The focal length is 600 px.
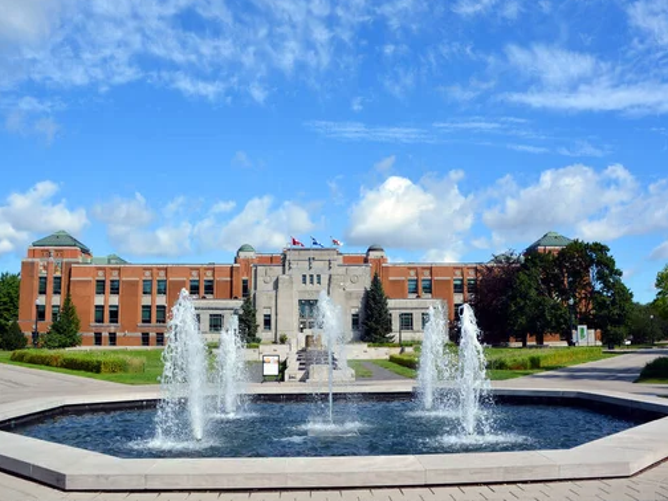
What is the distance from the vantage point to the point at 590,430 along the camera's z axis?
1316 cm

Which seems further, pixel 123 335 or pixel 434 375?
pixel 123 335

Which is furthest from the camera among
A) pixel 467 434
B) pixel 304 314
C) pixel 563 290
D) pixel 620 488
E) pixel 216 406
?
pixel 304 314

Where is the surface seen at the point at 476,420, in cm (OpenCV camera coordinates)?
(342, 409, 1451)

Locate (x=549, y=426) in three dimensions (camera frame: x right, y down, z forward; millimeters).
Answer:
(4844, 3953, 13593)

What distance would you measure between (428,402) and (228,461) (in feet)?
35.8

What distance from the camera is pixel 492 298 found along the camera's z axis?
6059cm

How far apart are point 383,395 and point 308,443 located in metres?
8.11

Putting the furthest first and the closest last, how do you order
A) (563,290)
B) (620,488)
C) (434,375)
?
(563,290)
(434,375)
(620,488)

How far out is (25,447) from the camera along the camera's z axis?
929cm

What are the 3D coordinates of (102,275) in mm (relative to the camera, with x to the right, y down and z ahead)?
(-27804, 2963, 72328)

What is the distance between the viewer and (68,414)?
16.0 meters

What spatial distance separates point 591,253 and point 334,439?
49.9 m

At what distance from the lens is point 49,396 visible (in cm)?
1839

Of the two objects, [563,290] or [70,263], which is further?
[70,263]

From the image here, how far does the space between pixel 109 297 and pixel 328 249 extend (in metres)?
26.8

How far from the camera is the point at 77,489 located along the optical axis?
753 centimetres

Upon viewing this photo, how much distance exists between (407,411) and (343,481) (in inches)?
362

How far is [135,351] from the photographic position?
56833 millimetres

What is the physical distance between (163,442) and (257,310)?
56031 millimetres

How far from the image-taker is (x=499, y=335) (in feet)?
204

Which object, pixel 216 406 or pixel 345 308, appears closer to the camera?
pixel 216 406

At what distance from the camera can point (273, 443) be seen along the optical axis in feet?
37.8
